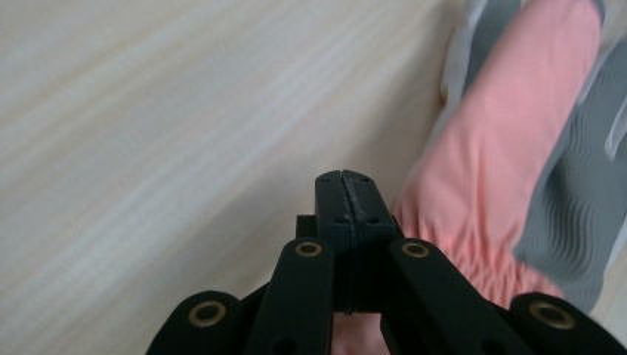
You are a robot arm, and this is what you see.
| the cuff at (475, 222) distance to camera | 11.8 centimeters |
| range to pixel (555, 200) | 16.2 centimeters |
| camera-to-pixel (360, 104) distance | 15.5 centimeters |
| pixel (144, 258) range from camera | 12.4 centimeters |
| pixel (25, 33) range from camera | 13.8 centimeters |
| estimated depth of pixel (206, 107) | 14.3 centimeters |
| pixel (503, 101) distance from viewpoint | 12.4 centimeters |
